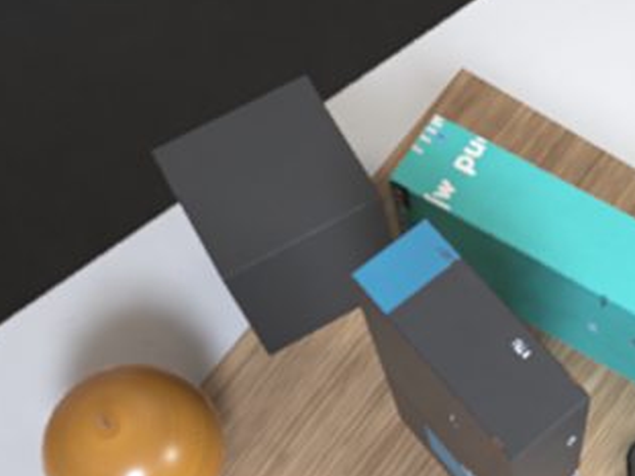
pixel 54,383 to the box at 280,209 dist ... 17.1 centimetres
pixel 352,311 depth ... 59.1 centimetres
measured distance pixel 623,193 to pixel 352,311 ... 15.9 centimetres
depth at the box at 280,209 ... 51.3 centimetres
